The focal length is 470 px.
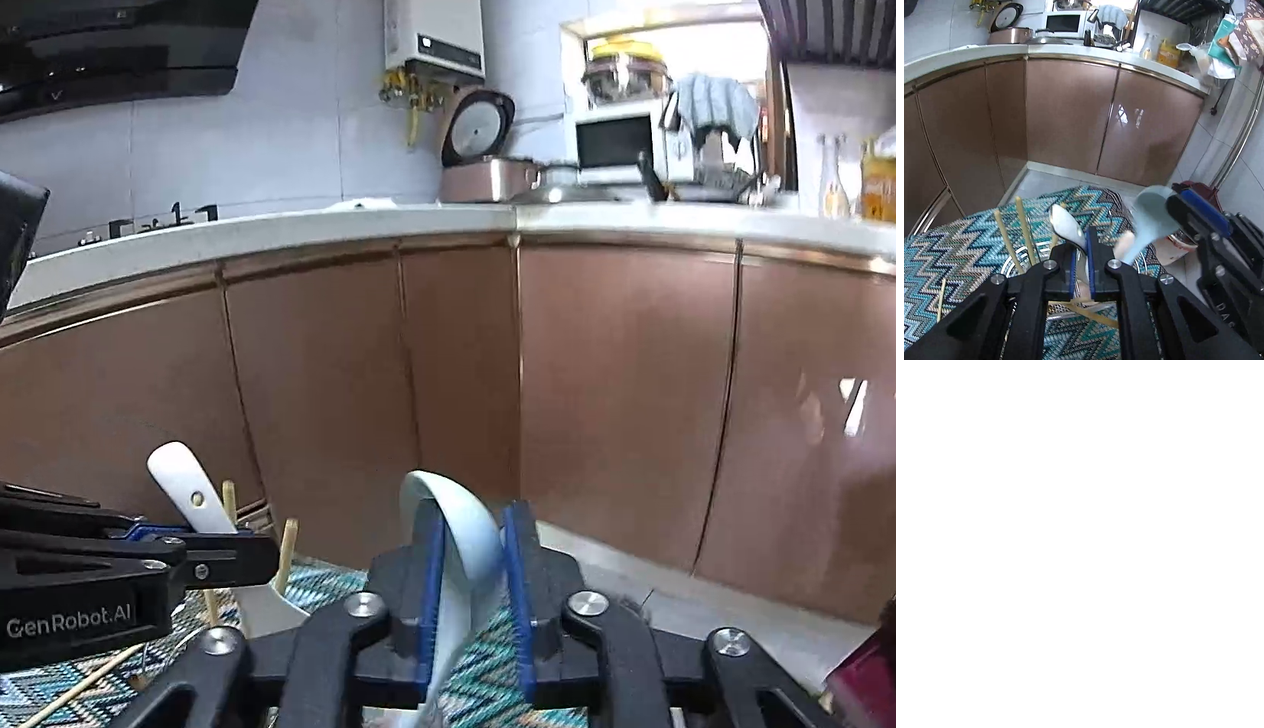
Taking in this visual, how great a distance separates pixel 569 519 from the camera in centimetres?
101.5

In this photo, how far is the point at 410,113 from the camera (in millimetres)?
1364

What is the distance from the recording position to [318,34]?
1.087 metres

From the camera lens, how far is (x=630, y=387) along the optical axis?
2.750 ft

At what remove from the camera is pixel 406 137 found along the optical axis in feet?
4.534

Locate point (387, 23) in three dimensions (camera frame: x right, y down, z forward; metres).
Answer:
(-0.204, -1.073, 1.192)

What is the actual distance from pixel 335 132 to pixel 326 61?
9.23 inches

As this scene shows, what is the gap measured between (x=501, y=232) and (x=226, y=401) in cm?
60.7

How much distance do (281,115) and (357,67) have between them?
30.6cm

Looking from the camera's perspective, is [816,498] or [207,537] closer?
[207,537]

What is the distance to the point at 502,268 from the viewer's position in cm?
92.9

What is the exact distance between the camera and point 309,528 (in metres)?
0.679

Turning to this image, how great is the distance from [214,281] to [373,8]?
1226 millimetres

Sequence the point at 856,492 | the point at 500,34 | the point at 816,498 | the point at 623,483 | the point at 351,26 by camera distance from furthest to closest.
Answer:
the point at 500,34
the point at 351,26
the point at 623,483
the point at 816,498
the point at 856,492

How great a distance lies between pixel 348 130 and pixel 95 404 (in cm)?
108.2

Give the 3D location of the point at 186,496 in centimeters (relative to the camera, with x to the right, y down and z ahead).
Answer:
(-9.3, 4.5, 14.3)

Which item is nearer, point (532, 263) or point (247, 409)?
point (247, 409)

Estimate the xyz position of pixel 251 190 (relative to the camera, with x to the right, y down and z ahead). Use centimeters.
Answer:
(-49.9, -44.2, 106.6)

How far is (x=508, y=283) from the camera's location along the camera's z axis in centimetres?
95.3

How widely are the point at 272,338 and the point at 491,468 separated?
1.897 ft

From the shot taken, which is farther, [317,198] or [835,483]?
[317,198]

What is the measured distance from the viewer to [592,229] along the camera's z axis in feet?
2.683

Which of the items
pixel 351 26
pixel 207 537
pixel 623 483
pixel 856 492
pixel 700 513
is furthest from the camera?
pixel 351 26
